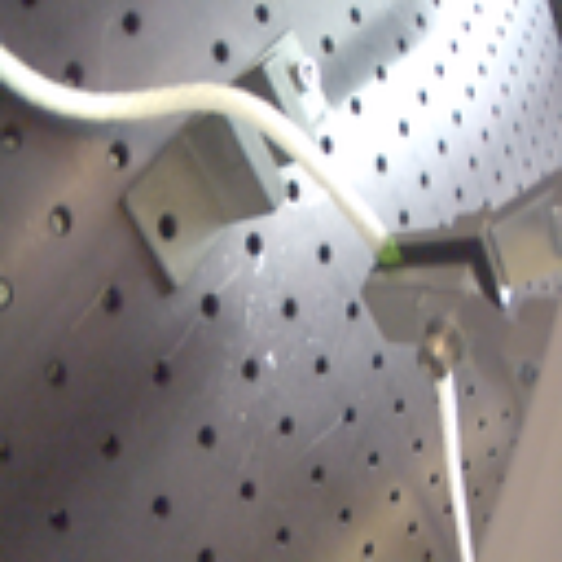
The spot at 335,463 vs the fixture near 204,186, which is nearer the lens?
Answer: The closer one is the fixture near 204,186.
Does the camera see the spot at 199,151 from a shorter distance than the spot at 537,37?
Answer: yes
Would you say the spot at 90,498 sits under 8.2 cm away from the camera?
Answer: no
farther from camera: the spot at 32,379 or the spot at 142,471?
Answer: My answer is the spot at 142,471.
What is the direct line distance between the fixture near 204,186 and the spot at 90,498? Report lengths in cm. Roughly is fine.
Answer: My estimate is 9 cm.
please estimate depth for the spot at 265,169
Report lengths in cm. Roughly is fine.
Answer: It's about 14 cm away.
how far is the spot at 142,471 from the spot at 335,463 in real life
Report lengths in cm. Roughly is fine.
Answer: Best guess: 9 cm.
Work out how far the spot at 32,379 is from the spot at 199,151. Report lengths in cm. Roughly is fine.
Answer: Estimated: 8 cm.
